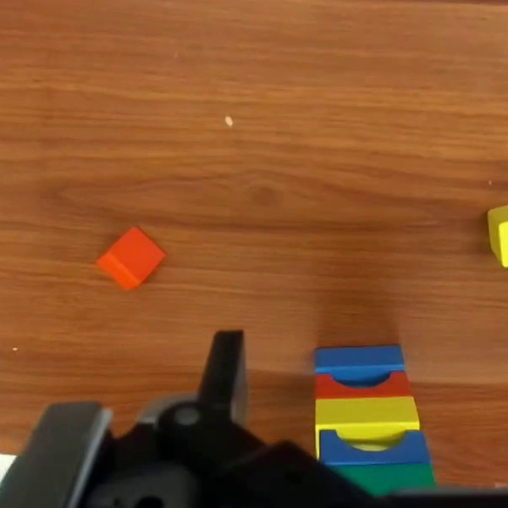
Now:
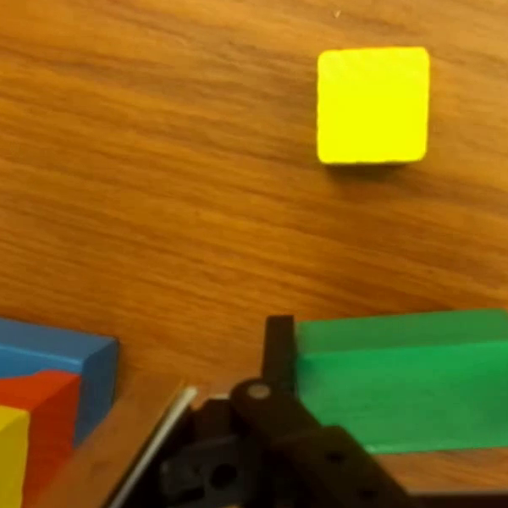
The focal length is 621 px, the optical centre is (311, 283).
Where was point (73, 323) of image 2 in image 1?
[374, 342]
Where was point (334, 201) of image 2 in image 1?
[497, 266]
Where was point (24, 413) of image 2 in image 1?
[412, 397]
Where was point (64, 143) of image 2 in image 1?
[361, 264]
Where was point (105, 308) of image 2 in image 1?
[390, 333]
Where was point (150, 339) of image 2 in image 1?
[414, 342]
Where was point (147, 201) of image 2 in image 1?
[405, 282]
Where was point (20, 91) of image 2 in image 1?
[336, 245]
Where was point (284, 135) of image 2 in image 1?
[469, 242]
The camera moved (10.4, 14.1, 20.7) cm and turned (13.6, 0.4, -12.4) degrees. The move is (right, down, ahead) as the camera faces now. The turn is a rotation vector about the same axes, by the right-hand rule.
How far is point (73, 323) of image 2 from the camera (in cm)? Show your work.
Same point in image 1: (374, 342)
Lens distortion: small
Without the rotation = (374, 342) rotated by (-13.6, -0.4, 12.4) degrees = (342, 509)
Parallax in x = 342 − 73 = 269 px
Pixels from centre = 342 − 311 = 31 px
Depth = (focal length × move right − pixels from centre × move ahead) / parallax = (621 × 10.4 − 31 × 20.7) / 269 = (6458.4 − 641.7) / 269 = 5816.7 / 269 = 21.6 cm
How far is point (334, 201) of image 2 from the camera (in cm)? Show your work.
Same point in image 1: (497, 266)
Lens distortion: small
Without the rotation = (497, 266) rotated by (-13.6, -0.4, 12.4) degrees = (481, 456)
Parallax in y = 456 − 201 = 255 px
Pixels from centre = 456 − 283 = 173 px
Depth = (focal length × move down − pixels from centre × move ahead) / parallax = (621 × 14.1 − 173 × 20.7) / 255 = (8756.1 − 3581.1) / 255 = 5175 / 255 = 20.3 cm
